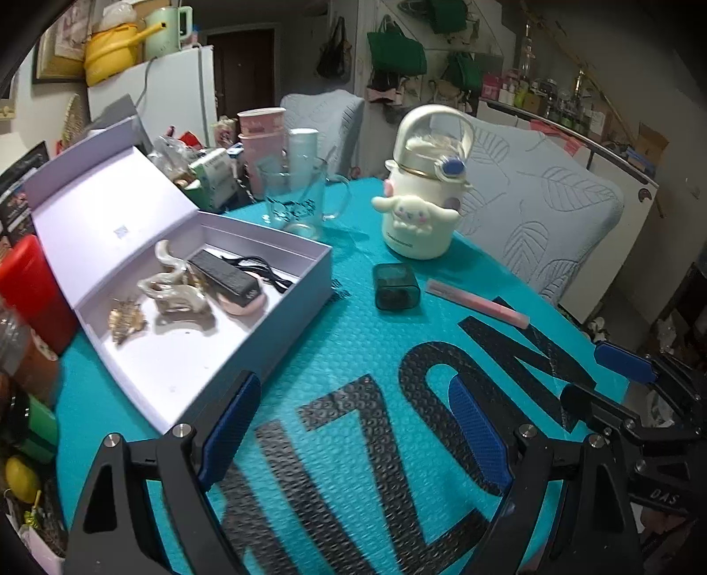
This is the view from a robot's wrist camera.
What's the range from the camera to the spot at pixel (341, 510)? I need it in centimetres. 14.7
For the log: distance between the teal bubble-wrap mat located at (363, 363) and the spot at pixel (189, 197)? I need it in centimetres. 40.5
Of the spot at pixel (462, 268) and the teal bubble-wrap mat located at (363, 363), which sits deeper in the scene? spot at pixel (462, 268)
If you measured from the camera, would the spot at pixel (157, 280) or the spot at pixel (518, 229) be closer? spot at pixel (157, 280)
The spot at pixel (189, 197) or the spot at pixel (418, 149): which one is farther away from the camera? spot at pixel (189, 197)
Please report the distance between the lens and the spot at pixel (190, 329). I need it in centimetres. 24.9
